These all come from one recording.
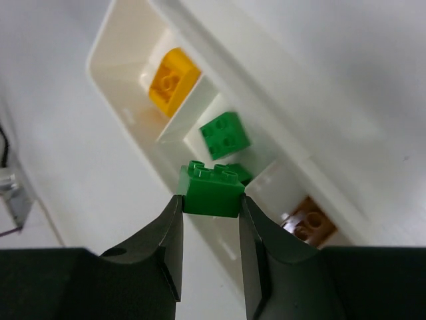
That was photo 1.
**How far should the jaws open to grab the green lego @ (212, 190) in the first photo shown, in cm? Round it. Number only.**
4

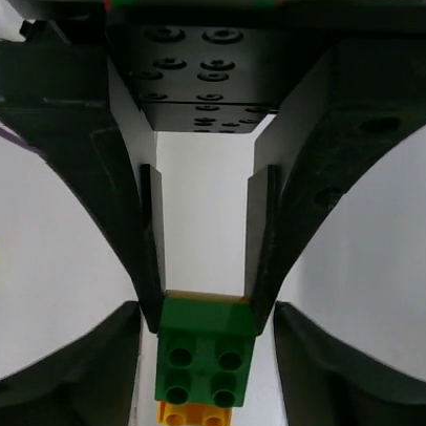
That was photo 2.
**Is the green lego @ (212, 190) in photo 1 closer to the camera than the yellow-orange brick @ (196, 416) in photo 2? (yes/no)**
yes

